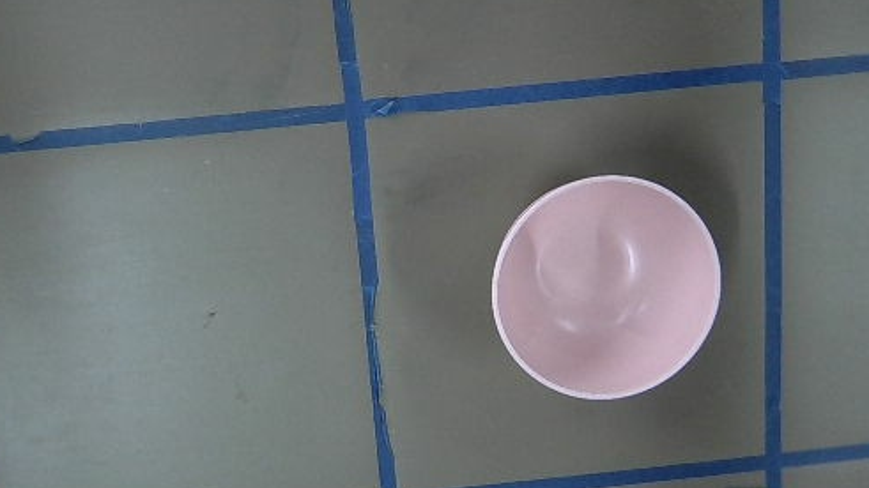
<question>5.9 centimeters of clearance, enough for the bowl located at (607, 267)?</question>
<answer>no</answer>
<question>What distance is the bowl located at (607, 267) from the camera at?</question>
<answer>47.3 centimeters</answer>
